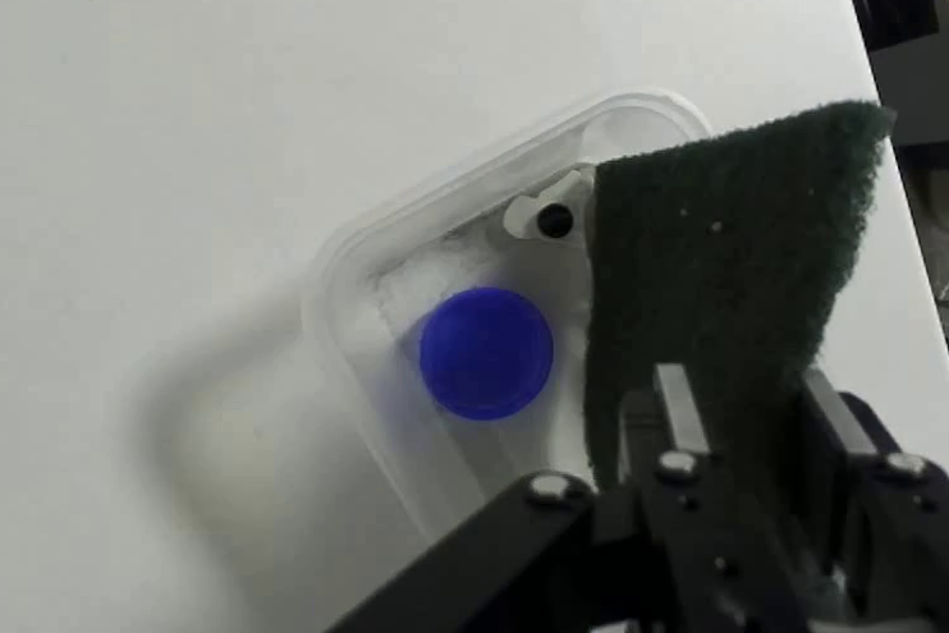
(1) the blue lid at [489, 352], width
No need to be exact. Tell me briefly.
Solution: Measured across, the blue lid at [489, 352] comes to 4 centimetres.
(2) Work out how far the blue lid at [489, 352] is from the camera's viewpoint. No need to be exact. Tell me briefly.
Solution: Relative to the camera, the blue lid at [489, 352] sits at a depth of 27 centimetres.
(3) Q: distance between the blue lid at [489, 352] and the cloth at [721, 242]? No need to be exact. Tell me briefly.
Solution: The blue lid at [489, 352] and the cloth at [721, 242] sit about 11 centimetres from each other.
